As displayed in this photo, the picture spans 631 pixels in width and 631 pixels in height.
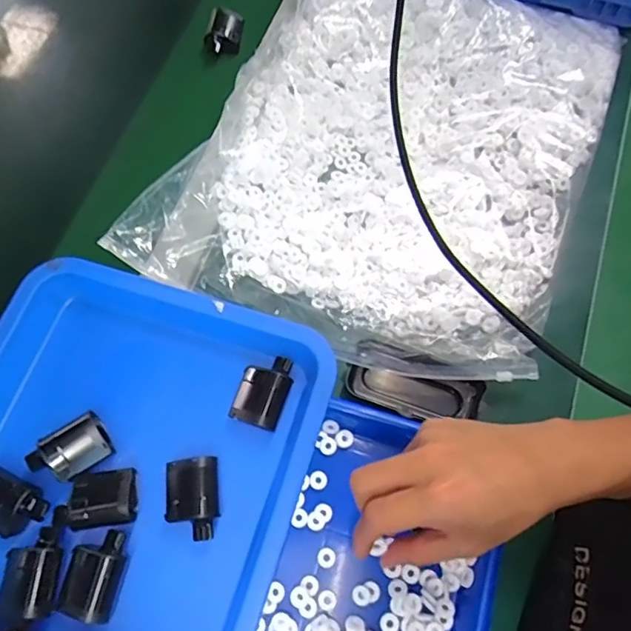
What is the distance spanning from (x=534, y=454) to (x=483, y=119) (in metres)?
0.354

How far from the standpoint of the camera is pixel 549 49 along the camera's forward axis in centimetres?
53.4

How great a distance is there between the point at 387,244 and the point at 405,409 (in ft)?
0.490

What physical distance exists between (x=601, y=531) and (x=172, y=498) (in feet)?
0.941

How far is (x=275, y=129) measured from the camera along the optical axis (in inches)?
20.43

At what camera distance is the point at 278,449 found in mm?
410

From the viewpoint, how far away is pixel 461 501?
11.26 inches

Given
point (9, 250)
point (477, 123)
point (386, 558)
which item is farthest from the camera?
point (9, 250)

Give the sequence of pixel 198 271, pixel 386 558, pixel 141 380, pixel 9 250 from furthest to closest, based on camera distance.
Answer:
pixel 9 250, pixel 198 271, pixel 141 380, pixel 386 558

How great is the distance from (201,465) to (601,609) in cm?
26.4

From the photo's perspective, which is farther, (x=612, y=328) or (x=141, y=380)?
(x=612, y=328)

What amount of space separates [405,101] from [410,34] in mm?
84

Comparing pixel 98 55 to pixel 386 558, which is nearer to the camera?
pixel 386 558

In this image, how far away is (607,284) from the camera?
1.231m

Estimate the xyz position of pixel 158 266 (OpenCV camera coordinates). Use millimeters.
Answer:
(-143, -44, 477)

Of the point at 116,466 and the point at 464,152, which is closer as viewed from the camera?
the point at 116,466

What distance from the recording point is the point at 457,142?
519 mm

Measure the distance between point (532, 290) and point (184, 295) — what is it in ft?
0.986

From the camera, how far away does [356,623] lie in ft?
1.233

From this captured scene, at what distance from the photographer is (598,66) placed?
52.3cm

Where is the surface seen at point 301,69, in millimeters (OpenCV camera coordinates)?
(-15, -259, 551)

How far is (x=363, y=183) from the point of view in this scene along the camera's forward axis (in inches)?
20.39

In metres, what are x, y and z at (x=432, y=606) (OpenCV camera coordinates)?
(0.085, 0.211, 0.380)
